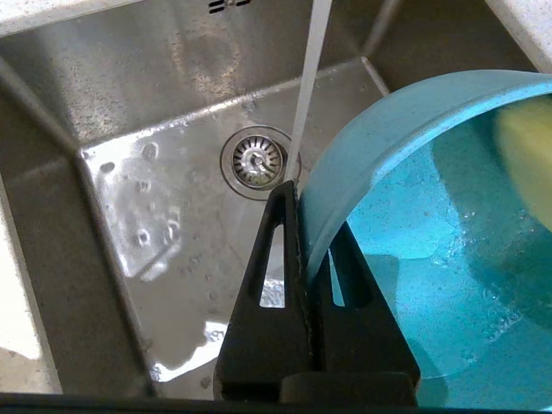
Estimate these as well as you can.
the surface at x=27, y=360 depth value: 240 mm
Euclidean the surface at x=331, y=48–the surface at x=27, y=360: 507 mm
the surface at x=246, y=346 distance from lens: 75 mm
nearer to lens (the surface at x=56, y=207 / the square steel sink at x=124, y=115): The surface at x=56, y=207
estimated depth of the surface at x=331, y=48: 538 mm
